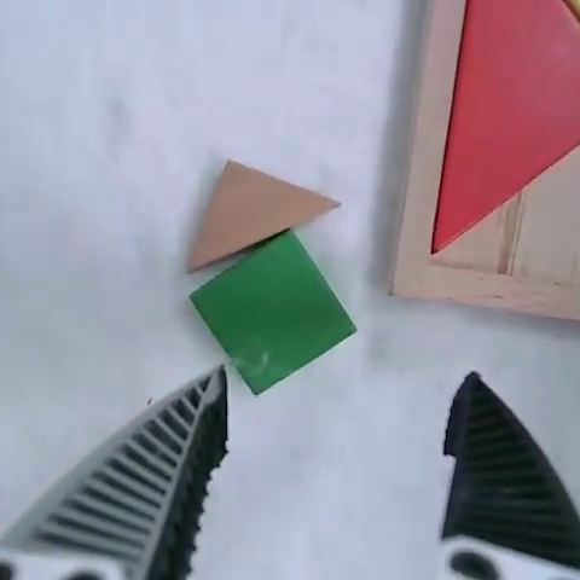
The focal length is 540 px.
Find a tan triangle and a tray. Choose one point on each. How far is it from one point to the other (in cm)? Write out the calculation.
Tan triangle: at (255, 213), depth ≈ 15.0 cm
Tray: at (419, 157), depth ≈ 14.7 cm
Gap across the image ≈ 4.7 cm
Depth gap = 15.0 - 14.7 = 0.3 cm
Distance = √(gap across the image² + depth gap²) = √(4.7² + 0.3²) = 4.7 cm
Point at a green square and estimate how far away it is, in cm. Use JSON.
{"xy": [273, 311], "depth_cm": 15.2}
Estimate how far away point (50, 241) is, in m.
0.16
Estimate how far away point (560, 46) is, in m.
0.14
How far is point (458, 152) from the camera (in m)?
0.15
